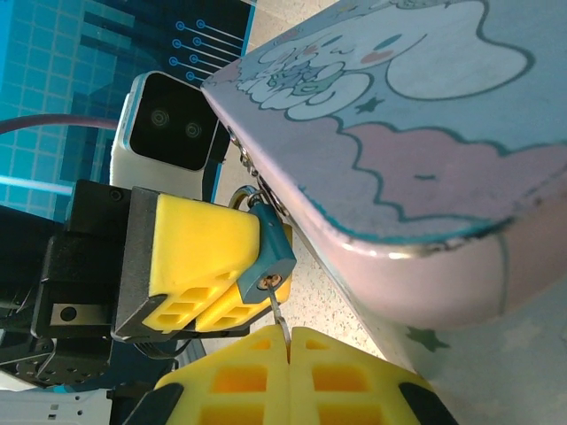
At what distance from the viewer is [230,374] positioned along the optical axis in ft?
0.237

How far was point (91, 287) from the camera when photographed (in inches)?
5.98

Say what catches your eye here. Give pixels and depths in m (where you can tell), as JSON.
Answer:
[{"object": "tin", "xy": [425, 177]}, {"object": "key", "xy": [281, 317]}, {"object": "padlock", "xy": [273, 257], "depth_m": 0.107}]

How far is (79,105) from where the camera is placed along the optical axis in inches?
26.50

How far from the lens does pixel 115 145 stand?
0.181m

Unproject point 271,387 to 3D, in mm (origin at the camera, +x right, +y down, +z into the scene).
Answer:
(-2, 31, 63)

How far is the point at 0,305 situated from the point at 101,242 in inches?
3.56

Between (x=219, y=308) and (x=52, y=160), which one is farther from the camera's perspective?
(x=52, y=160)

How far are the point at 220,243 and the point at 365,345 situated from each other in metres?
0.170

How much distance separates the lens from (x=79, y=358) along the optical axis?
0.762ft

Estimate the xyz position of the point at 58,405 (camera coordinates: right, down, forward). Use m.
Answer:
(-0.270, 0.226, 0.410)

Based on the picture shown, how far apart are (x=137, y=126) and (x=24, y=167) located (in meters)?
0.648

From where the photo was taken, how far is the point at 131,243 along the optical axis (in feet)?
0.430

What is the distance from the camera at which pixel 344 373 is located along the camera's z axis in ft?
0.237

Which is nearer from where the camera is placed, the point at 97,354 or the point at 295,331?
the point at 295,331

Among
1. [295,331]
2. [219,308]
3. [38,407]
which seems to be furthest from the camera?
[38,407]

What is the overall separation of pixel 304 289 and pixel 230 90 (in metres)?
0.231

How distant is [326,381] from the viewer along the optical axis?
72mm
